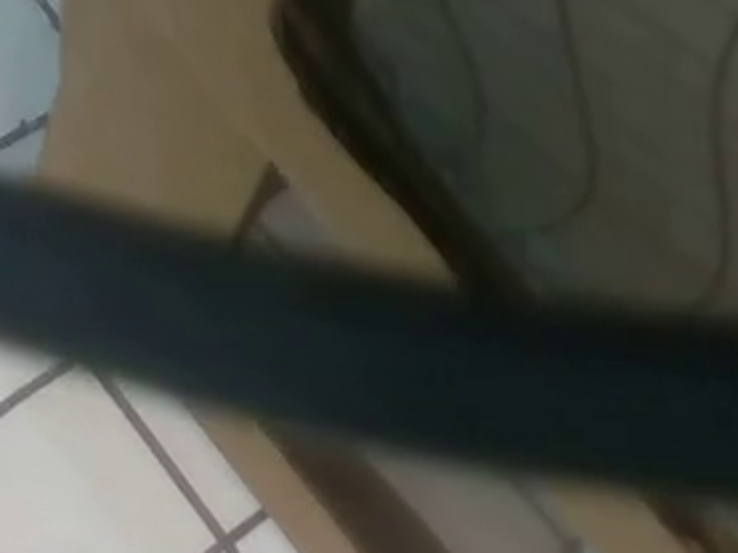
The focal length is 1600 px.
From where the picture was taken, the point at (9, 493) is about 13.0 in away.
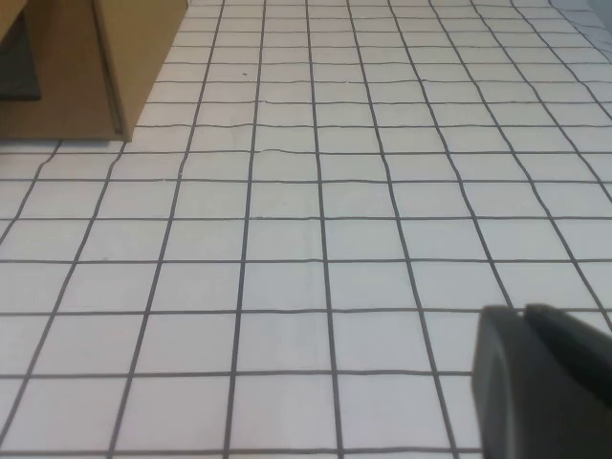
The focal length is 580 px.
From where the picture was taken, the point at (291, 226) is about 14.0 in away.
